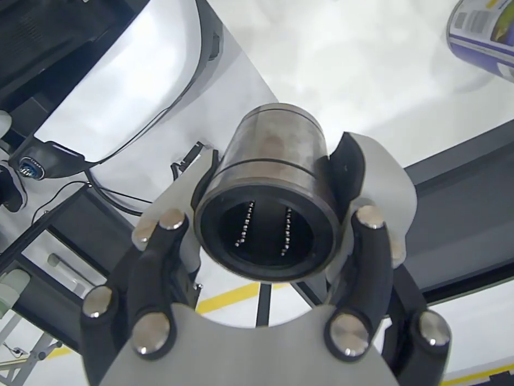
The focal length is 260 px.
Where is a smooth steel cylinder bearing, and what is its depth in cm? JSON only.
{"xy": [266, 218], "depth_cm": 11.2}
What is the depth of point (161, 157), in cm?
103.0
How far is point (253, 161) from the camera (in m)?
0.095
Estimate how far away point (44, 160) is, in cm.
64.9
